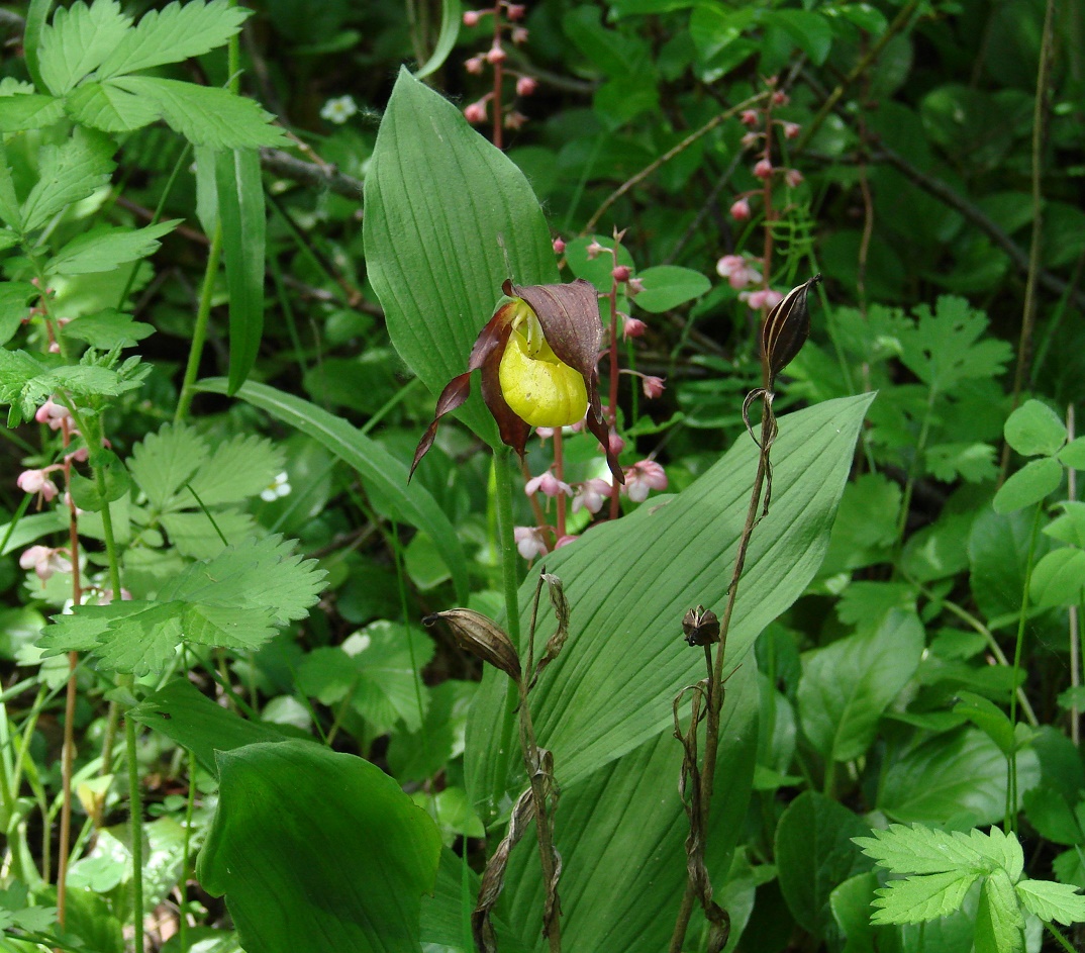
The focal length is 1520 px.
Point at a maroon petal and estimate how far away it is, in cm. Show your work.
Location: (573, 341)
Endpoints: (552, 284), (623, 482)
Apparent span = √((623 − 552)² + (482 − 284)²) = 210 px
Actual span ≈ 5.0 cm
Depth = focal length × actual span / apparent span = 1520 × 5.0 / 210 = 36.2 cm
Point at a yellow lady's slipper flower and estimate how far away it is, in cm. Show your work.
Location: (535, 366)
Endpoints: (411, 472), (594, 288)
Apparent span = √((594 − 411)² + (472 − 288)²) = 260 px
Actual span ≈ 6.5 cm
Depth = focal length × actual span / apparent span = 1520 × 6.5 / 260 = 38.0 cm
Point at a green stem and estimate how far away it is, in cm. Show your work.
Location: (509, 603)
Endpoints: (499, 799), (506, 448)
Apparent span = √((506 − 499)² + (799 − 448)²) = 351 px
Actual span ≈ 9.4 cm
Depth = focal length × actual span / apparent span = 1520 × 9.4 / 351 = 40.7 cm
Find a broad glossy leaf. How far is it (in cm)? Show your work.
Location: (659, 595)
Endpoints: (473, 790), (867, 403)
Apparent span = √((867 − 473)² + (790 − 403)²) = 552 px
Actual span ≈ 15.0 cm
Depth = focal length × actual span / apparent span = 1520 × 15.0 / 552 = 41.3 cm
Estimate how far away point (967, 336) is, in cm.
58.2
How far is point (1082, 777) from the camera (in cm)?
48.2
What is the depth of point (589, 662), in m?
0.419
